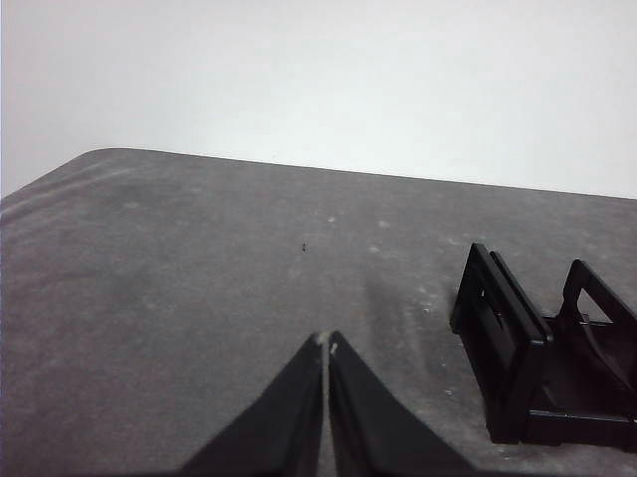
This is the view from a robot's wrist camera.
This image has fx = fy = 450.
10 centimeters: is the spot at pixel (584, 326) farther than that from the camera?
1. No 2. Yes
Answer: 2
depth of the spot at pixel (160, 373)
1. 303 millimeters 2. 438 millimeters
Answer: 1
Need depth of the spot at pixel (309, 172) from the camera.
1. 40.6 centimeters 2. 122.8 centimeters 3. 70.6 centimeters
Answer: 3
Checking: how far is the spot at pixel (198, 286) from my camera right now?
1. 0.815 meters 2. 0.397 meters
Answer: 2
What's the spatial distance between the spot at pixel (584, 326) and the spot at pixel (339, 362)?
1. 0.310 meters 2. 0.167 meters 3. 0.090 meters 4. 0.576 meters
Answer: 1
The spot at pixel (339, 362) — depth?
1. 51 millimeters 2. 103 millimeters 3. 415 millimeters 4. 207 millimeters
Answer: 2
